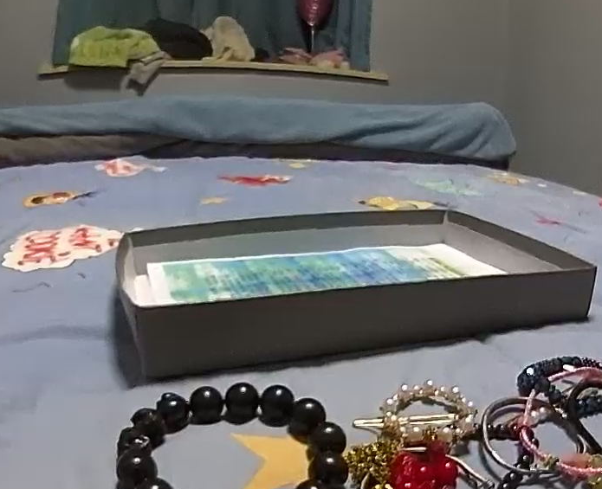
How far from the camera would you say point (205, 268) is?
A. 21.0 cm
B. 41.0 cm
B.
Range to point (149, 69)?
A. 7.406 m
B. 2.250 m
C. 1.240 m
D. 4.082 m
B.
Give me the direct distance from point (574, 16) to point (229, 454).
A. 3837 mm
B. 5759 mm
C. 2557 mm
C.
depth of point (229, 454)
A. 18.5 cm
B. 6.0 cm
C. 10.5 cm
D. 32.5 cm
A.
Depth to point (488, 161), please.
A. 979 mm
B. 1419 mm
B.
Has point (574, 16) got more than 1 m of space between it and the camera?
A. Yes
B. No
A.
